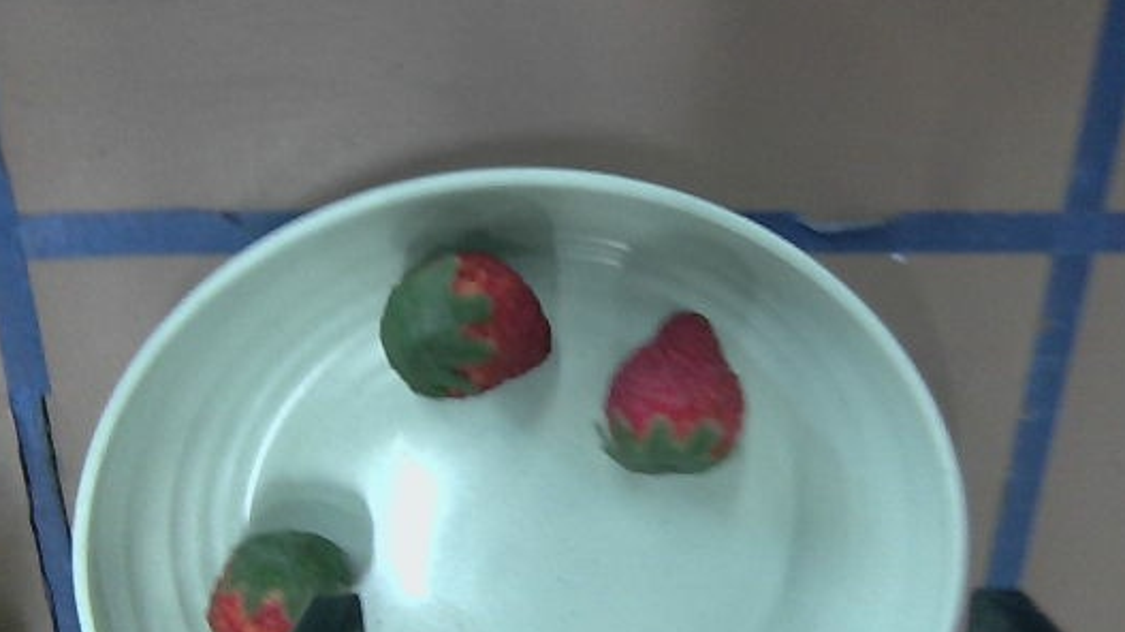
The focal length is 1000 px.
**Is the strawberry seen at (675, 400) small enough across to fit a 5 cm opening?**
yes

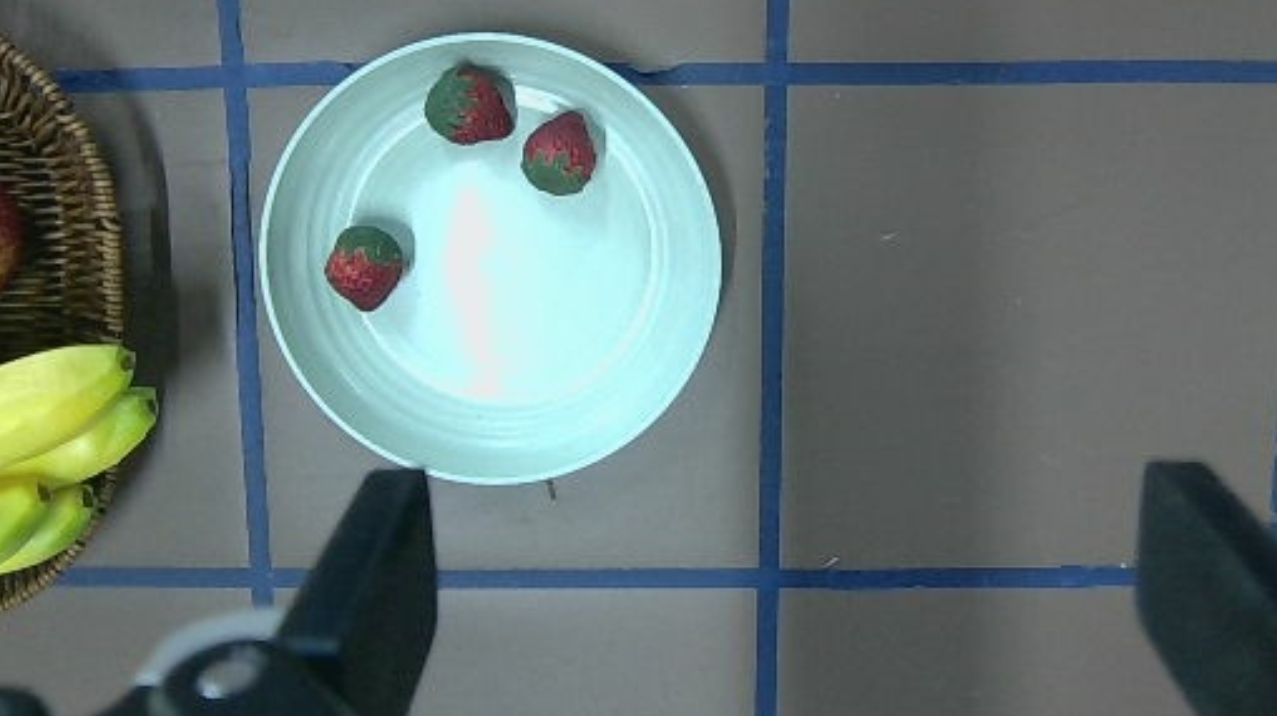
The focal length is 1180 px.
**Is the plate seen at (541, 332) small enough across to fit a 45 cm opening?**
yes

